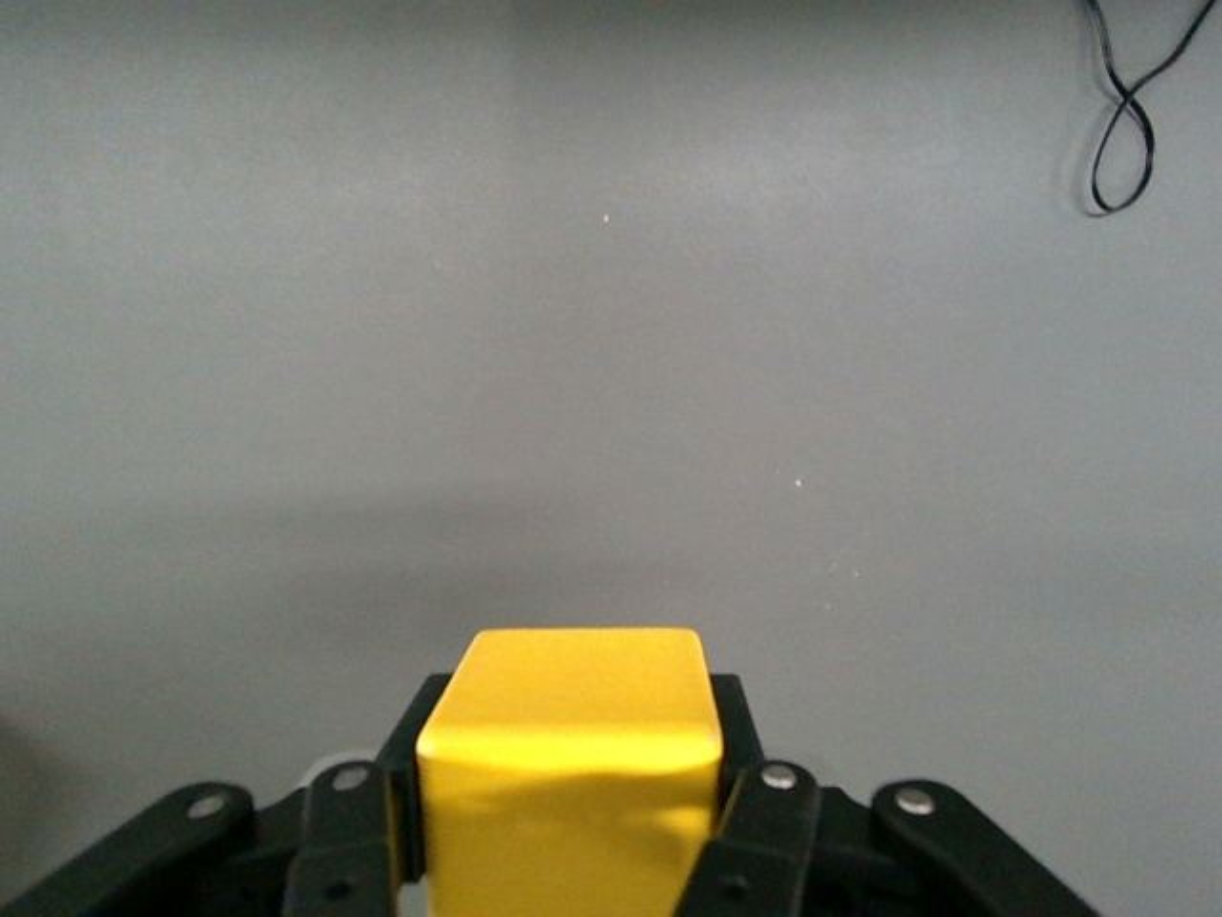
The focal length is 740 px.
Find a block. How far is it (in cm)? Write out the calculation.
Pixel: (568, 763)
Edges: (419, 772), (720, 772)
Span in pixels = 720 - 419 = 301 px
Real span ≈ 4.8 cm
Depth = focal length × real span / span in pixels = 740 × 4.8 / 301 = 11.8 cm
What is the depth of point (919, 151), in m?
0.492
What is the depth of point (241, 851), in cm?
10.5
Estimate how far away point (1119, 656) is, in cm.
57.5
